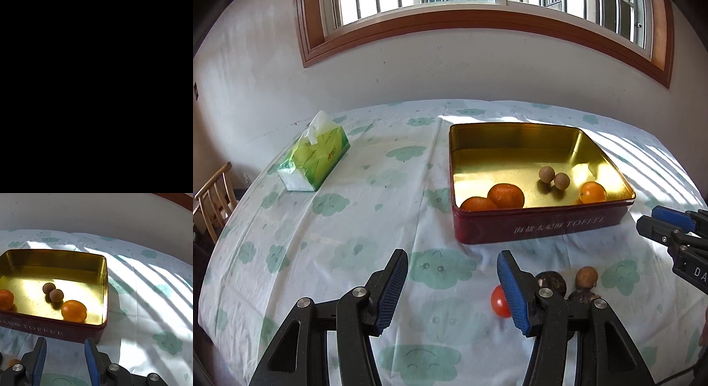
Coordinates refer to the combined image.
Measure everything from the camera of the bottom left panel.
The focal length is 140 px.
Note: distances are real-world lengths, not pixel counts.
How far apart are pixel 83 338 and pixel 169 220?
1.995ft

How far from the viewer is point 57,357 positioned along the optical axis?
16.9 cm

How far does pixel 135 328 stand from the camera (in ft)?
0.743

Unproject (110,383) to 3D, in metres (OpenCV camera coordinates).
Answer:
(0.011, 0.052, 0.064)

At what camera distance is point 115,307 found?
10.01 inches

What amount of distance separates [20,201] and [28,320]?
0.683 metres

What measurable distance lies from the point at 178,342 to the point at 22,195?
82.4 centimetres

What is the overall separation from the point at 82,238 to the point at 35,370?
0.458 meters

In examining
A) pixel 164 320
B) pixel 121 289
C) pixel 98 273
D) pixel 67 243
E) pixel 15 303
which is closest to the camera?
pixel 15 303

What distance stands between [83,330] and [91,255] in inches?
6.86

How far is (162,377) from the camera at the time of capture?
16.6cm

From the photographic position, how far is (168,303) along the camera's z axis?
11.41 inches

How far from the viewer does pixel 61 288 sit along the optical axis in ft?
0.880

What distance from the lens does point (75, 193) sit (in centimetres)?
49.7

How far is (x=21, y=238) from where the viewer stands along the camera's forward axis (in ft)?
1.442

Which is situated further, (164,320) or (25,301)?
(164,320)

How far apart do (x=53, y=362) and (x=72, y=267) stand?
21.3 cm

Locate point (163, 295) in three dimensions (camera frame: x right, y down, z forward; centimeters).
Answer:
(16.4, 0.9, 30.7)

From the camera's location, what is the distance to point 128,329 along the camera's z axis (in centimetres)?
22.4

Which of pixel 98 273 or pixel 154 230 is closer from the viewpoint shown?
pixel 98 273

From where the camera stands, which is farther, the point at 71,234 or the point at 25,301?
the point at 71,234

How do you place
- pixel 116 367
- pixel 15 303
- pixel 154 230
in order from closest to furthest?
pixel 116 367
pixel 15 303
pixel 154 230

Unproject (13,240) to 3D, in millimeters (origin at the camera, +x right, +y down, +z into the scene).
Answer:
(-297, -196, 426)
